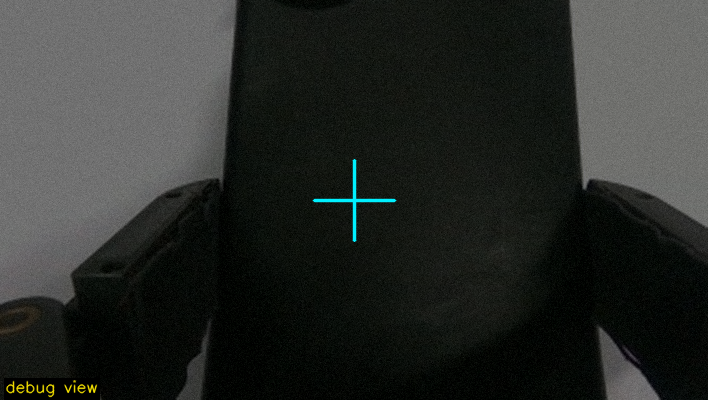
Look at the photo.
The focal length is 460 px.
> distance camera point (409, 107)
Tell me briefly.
3.4 inches.
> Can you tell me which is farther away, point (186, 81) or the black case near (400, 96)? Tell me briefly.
The more distant is point (186, 81).
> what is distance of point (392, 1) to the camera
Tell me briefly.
It's roughly 3.6 inches from the lens.
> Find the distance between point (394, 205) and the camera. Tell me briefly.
The depth is 3.3 inches.
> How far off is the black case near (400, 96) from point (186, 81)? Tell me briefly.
It's about 2.9 inches.
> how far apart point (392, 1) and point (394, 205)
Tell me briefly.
It's about 1.6 inches.
